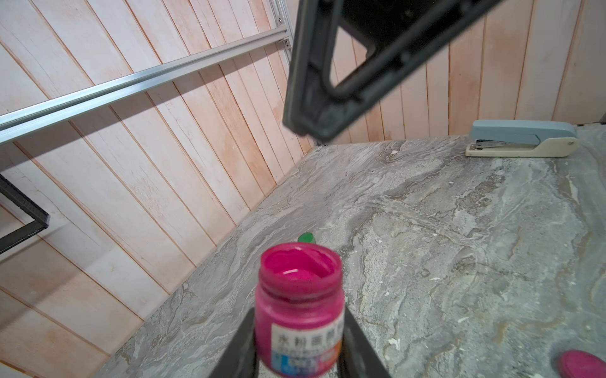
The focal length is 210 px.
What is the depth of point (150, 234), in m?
0.46
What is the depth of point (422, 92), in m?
0.58
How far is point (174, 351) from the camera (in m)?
0.36
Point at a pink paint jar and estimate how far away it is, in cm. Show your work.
Pixel: (295, 349)
Edges: (255, 309), (343, 310)
Size in the image = √((343 - 255)² + (310 - 309)²) = 88 px
True size ≈ 3.0 cm
Depth = focal length · true size / size in the image = 210 · 3.0 / 88 = 7.2 cm
